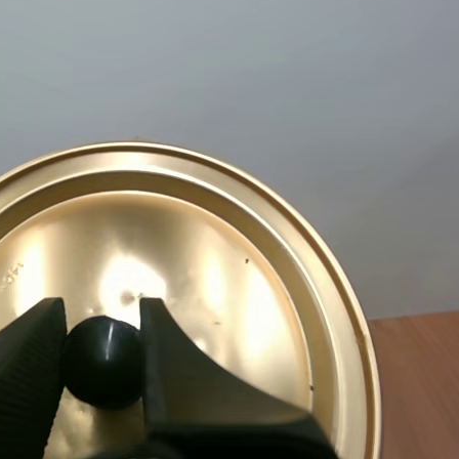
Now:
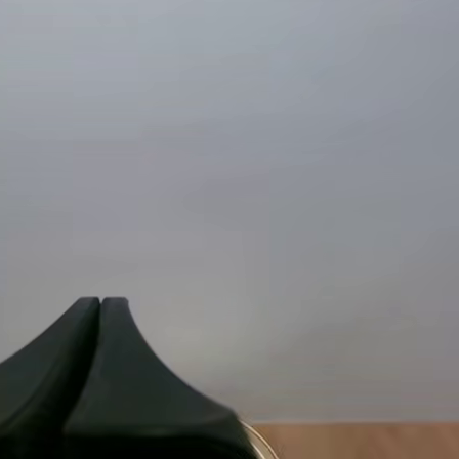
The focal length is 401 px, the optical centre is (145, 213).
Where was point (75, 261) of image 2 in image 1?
hidden
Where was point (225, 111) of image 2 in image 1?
[211, 64]
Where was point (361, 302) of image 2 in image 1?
[318, 191]
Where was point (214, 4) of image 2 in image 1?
out of view
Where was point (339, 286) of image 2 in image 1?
[302, 181]
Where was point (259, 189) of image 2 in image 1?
[239, 117]
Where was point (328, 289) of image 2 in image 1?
[294, 184]
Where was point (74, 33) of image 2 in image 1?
[101, 20]
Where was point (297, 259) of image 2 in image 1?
[270, 165]
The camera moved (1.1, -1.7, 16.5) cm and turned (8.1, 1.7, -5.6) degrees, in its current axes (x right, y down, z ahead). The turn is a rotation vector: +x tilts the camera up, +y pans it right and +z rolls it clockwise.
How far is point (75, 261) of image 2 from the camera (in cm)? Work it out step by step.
Same point in image 1: hidden, so can't triangulate
Estimated depth ≈ 39.5 cm
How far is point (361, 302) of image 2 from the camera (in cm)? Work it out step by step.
Same point in image 1: (318, 191)
Lens distortion: small
With the camera's turn undone = (318, 191) rotated by (-8.1, -1.7, 5.6) degrees = (303, 264)
Parallax in x = 303 - 361 = -58 px
Pixels from centre = 303 - 145 = 158 px
Depth = (focal length × move right - pixels from centre × move ahead) / parallax = (401 × 1.1 - 158 × 16.5) / (-58) = (441.1 - 2607) / (-58) = -2165.9 / (-58) = 37.3 cm
